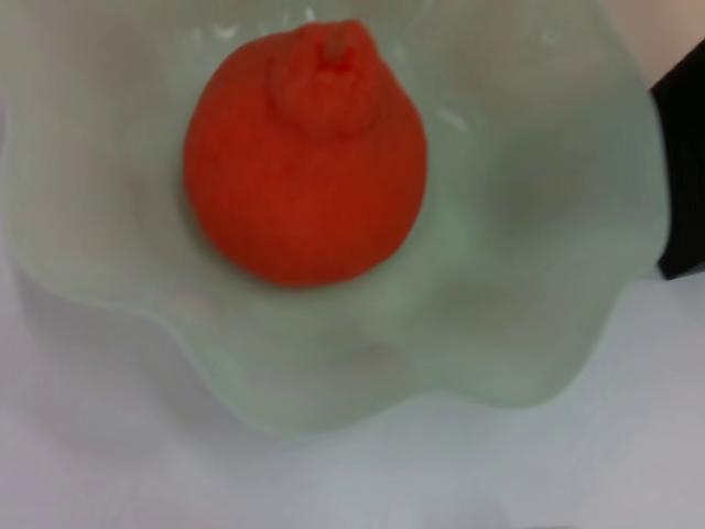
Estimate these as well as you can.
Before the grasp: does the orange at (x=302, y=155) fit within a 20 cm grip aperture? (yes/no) yes
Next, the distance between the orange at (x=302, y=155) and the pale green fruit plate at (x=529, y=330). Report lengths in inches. That's roughly 3.5 in.
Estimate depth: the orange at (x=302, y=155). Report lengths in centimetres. Maybe 18.8 cm.
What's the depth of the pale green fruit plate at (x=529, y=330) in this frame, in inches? It's about 8.3 in away.
